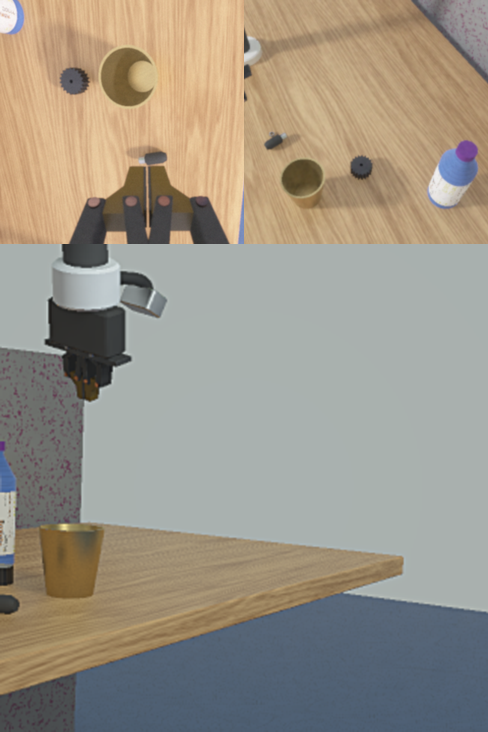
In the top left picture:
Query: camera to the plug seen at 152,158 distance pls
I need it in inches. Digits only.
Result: 12.6
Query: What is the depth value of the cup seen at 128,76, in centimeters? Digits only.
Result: 31.7
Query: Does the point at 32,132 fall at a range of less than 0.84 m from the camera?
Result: Yes.
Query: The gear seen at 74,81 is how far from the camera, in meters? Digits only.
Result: 0.331
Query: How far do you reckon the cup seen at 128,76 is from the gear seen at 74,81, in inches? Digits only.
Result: 3.3
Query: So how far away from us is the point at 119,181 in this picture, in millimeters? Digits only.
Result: 372
